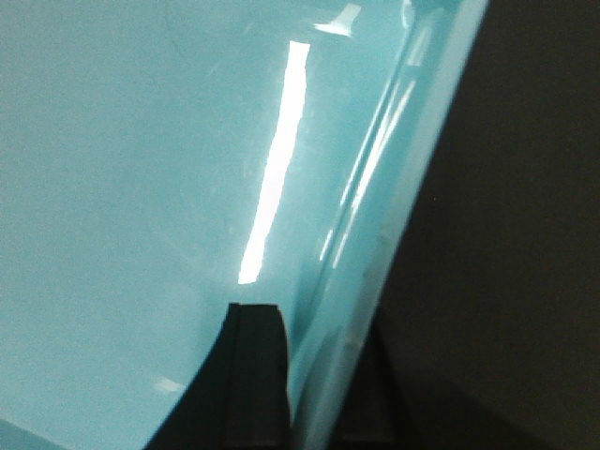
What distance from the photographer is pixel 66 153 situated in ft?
0.562

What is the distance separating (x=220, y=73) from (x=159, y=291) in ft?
0.268

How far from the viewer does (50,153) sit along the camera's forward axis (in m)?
0.172

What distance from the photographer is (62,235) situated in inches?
6.84

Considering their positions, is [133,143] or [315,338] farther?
[133,143]

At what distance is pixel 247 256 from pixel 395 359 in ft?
0.310

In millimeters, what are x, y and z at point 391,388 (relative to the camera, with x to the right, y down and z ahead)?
(15, 29, 76)

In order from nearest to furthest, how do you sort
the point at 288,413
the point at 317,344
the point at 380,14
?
the point at 288,413, the point at 317,344, the point at 380,14

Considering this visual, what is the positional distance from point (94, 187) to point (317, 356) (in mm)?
109

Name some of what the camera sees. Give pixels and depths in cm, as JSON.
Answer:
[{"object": "blue bin", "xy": [142, 188], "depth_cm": 16.8}]

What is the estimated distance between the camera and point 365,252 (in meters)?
0.156

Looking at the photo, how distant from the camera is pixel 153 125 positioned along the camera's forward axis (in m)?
0.167

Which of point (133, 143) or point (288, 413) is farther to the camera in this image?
point (133, 143)

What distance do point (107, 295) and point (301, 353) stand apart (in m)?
0.082

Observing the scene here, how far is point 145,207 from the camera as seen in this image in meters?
0.169

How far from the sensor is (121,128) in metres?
0.169

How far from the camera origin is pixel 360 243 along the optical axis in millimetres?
157

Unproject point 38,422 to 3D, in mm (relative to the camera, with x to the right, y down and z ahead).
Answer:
(-101, 82, 182)
